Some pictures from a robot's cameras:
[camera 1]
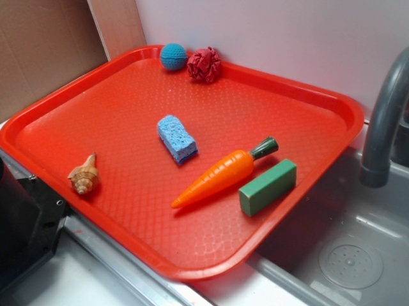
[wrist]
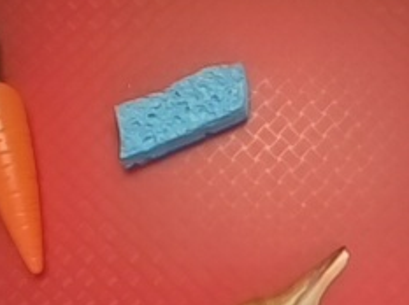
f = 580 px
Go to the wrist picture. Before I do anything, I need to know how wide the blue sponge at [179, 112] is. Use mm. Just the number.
30
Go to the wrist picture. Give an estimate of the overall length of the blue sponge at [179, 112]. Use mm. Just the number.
69
